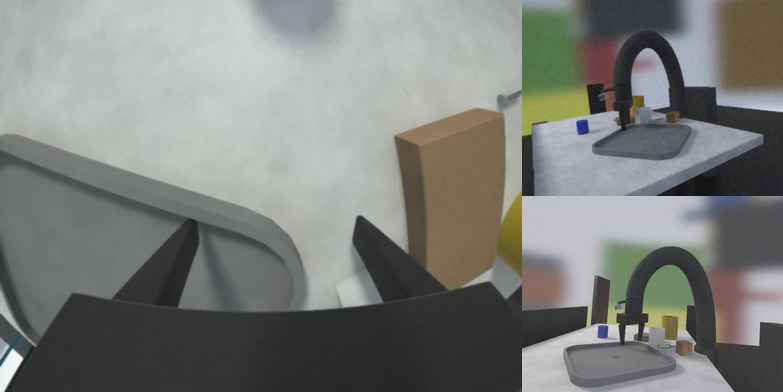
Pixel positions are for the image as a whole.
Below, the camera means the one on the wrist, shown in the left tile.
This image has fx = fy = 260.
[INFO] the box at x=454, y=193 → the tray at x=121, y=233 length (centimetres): 20.1
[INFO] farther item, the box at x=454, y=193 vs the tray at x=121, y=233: tray
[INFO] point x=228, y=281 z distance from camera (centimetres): 16.2
